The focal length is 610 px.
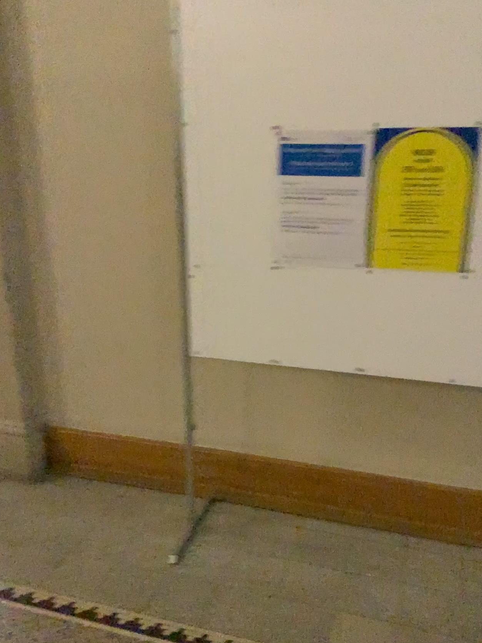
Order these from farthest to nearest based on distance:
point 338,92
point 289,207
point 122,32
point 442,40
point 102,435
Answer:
1. point 102,435
2. point 122,32
3. point 289,207
4. point 338,92
5. point 442,40

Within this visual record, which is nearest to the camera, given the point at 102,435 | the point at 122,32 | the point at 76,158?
the point at 122,32

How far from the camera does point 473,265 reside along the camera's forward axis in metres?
1.82

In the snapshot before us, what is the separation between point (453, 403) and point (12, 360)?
6.06ft

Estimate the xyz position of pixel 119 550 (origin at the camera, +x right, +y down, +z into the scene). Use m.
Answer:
(-0.46, 0.86, 2.30)

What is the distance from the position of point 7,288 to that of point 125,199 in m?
0.66

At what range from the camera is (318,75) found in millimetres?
1816

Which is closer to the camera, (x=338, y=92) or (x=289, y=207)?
(x=338, y=92)

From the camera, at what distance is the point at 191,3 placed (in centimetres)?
187

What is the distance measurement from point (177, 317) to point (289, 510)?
0.92 metres

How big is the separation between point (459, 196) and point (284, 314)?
2.18 feet

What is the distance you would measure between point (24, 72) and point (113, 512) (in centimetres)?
181

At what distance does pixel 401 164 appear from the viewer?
1.81 metres

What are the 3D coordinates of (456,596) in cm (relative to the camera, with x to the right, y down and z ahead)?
(73, 93, 205)

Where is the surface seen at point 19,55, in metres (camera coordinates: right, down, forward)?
(-0.87, -1.04, 2.39)

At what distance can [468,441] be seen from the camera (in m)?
2.26

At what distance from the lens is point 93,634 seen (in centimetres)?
191

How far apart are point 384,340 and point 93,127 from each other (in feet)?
4.55

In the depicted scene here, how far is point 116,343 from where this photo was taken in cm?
263

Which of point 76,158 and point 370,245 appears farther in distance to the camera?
point 76,158

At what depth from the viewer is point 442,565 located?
2215 mm

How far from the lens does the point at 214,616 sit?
197 centimetres

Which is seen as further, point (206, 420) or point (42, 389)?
point (42, 389)
